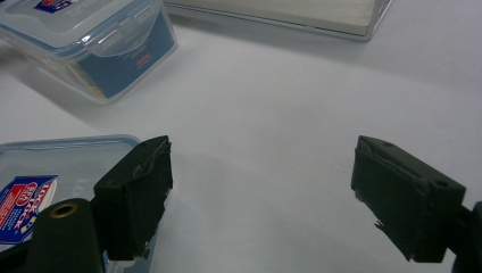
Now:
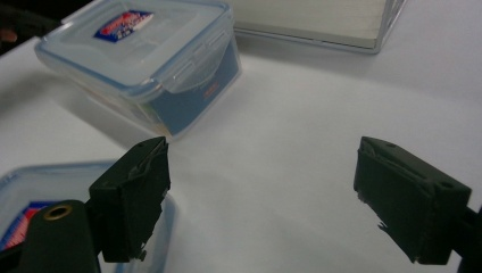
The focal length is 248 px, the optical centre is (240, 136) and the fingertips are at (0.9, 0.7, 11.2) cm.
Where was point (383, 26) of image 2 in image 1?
[375, 14]
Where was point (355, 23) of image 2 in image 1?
[347, 10]
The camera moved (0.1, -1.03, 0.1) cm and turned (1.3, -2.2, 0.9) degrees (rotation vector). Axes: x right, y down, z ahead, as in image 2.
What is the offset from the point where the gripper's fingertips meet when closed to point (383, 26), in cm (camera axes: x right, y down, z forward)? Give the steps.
Match in image 1: (375, 14)
Lens distortion: small, but the parallax is too slight for a reliable depth
Depth ≈ 22.4 cm
Right of the camera ≈ 13.1 cm
Down from the camera ≈ -10.0 cm
From the fingertips = (right, down, depth) − fingertips = (13.1, -10.0, 22.4) − (0.9, 0.7, 11.2) = (12.2, -10.7, 11.2) cm
Between the fingers? no
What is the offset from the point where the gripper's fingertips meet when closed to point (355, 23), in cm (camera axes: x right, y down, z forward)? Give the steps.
Match in image 1: (347, 10)
Lens distortion: small
Without the rotation = (347, 10) rotated by (-1.3, 2.2, -0.9) degrees = (355, 13)
Disparity in y = 13 − 23 = -10 px
Pixels from centre = 13 − 136 = -123 px
Depth = (focal length × move down − pixels from centre × move ahead) / disparity = (248 × (-1.03) − (-123) × 0.1) / (-10) = (-255.44 − (-12.3)) / (-10) = -243.14 / (-10) = 24.3 cm
Right of the camera = (x − centre x) × depth / focal length = (355 − 240) × 24.3 / 248 = 11.3 cm
Down from the camera = (y − centre y) × depth / focal length = (23 − 136) × 24.3 / 248 = -11.1 cm
From the fingertips = (right, down, depth) − fingertips = (11.3, -11.1, 24.3) − (0.9, 0.7, 11.2) = (10.4, -11.8, 13.1) cm
Between the fingers? no
